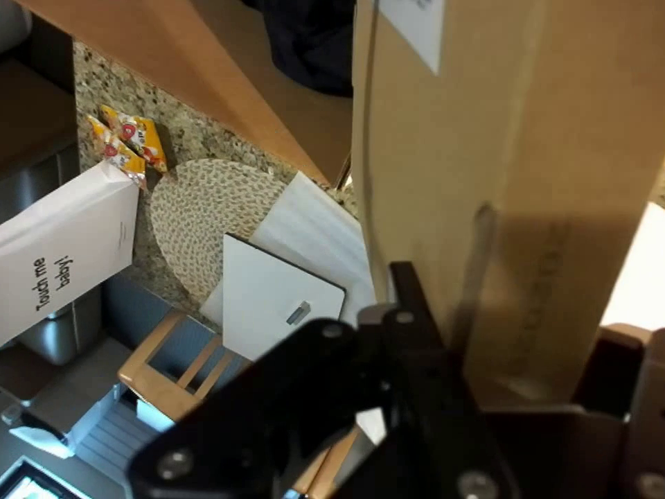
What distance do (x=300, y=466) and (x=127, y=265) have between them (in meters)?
0.91

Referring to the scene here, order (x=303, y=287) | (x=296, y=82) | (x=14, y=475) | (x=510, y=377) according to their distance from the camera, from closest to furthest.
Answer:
1. (x=510, y=377)
2. (x=296, y=82)
3. (x=303, y=287)
4. (x=14, y=475)

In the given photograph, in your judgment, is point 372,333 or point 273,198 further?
point 273,198

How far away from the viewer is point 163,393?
1087 mm

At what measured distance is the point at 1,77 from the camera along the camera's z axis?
6.818 feet

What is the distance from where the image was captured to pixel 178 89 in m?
0.46

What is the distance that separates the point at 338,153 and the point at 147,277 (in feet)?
2.07

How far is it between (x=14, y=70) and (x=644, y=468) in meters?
2.56

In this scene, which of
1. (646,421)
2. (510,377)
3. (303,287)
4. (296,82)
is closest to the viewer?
(646,421)

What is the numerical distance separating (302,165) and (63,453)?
3602 millimetres

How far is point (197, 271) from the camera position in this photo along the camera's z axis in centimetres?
86.6

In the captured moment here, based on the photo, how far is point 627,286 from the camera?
0.43m

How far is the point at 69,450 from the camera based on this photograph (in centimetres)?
325.6

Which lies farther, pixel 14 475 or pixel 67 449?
pixel 14 475

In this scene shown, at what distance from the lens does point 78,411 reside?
126.74 inches

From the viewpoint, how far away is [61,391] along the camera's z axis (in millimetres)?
3248

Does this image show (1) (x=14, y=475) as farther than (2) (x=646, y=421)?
Yes

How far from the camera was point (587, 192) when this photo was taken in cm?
8.3

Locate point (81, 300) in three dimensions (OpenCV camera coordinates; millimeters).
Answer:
(-1444, 294, 3001)

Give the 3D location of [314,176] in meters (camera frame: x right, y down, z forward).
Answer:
(-0.015, -0.062, 0.434)

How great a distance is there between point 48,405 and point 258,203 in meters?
3.14

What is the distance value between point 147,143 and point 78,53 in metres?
0.14

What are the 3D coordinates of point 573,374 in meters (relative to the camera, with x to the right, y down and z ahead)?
(0.047, 0.024, 0.096)
